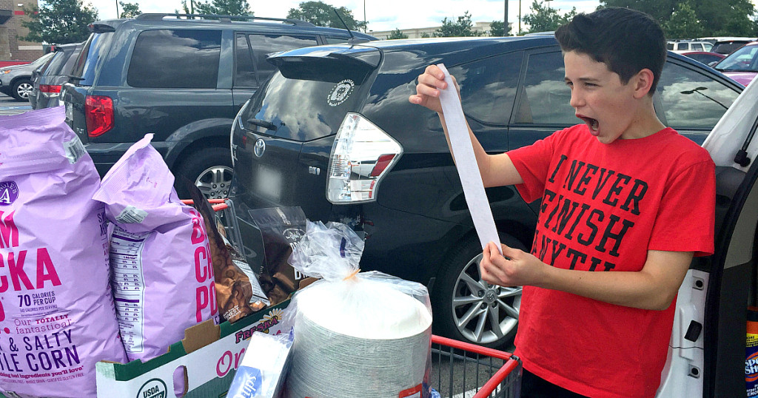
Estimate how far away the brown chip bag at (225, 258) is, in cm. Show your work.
Edges: (189, 184), (258, 311)
Real size ≈ 37.6 cm
Apparent size = √((258 - 189)² + (311 - 184)²) = 145 px
Focal length ≈ 610 px
Depth = focal length · real size / apparent size = 610 · 37.6 / 145 = 158.2 cm
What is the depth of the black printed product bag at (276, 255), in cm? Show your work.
Edges: (269, 207), (284, 301)
Real size ≈ 30.0 cm
Apparent size = √((284 - 269)² + (301 - 207)²) = 95 px
Depth = focal length · real size / apparent size = 610 · 30.0 / 95 = 192.6 cm
